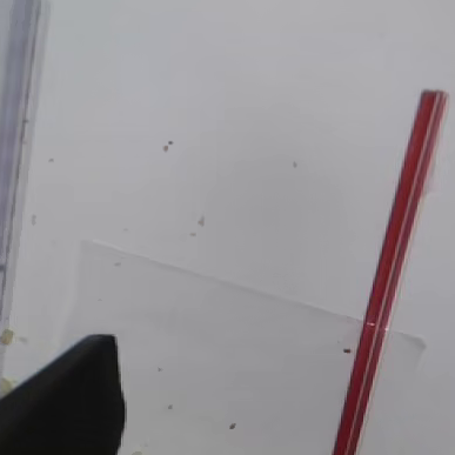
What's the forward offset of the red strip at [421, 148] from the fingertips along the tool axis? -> approx. 13.6 cm
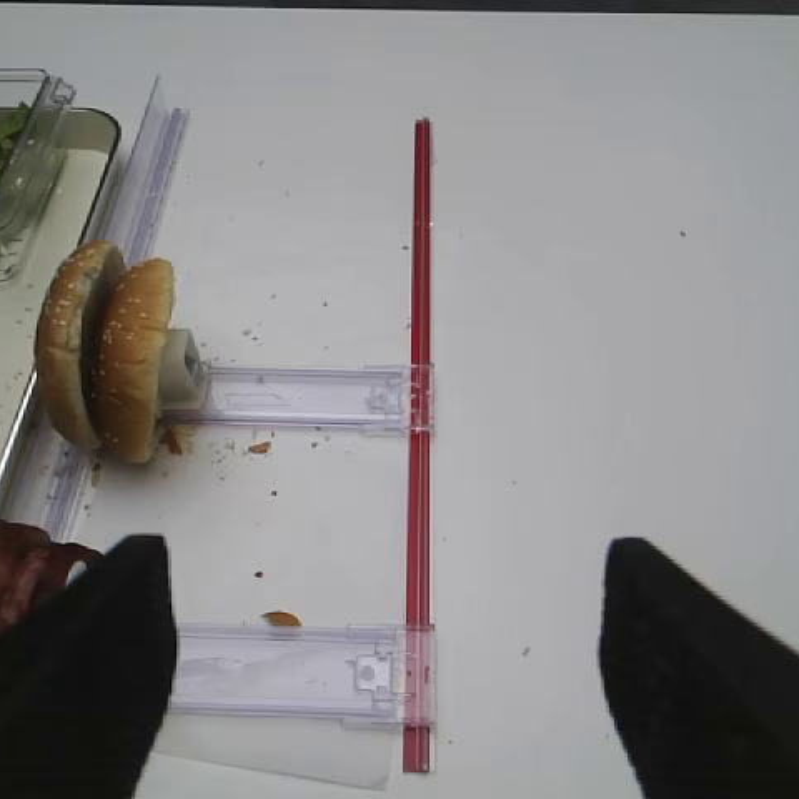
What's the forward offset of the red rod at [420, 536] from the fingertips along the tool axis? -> approx. 21.4 cm
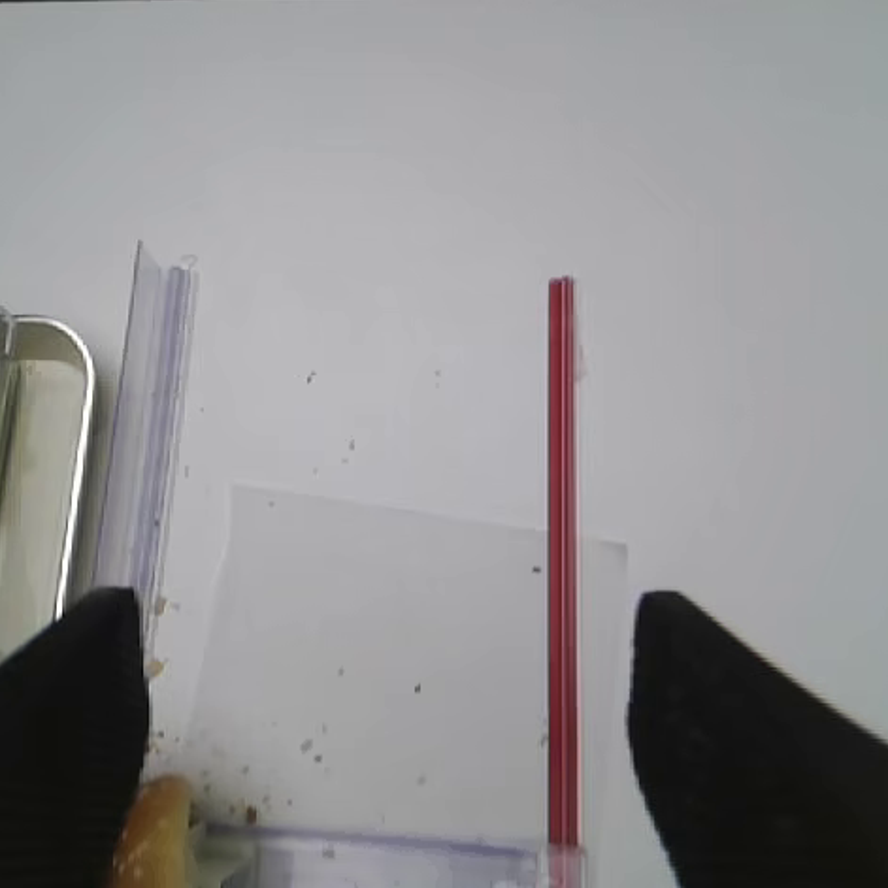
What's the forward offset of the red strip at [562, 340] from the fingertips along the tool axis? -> approx. 25.9 cm
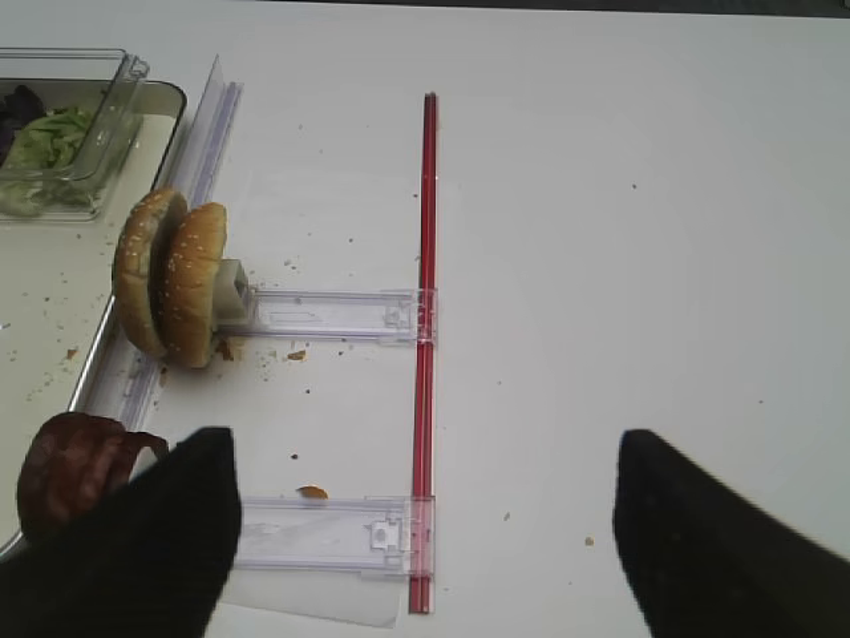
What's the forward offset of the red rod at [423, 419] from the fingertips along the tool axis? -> approx. 21.9 cm
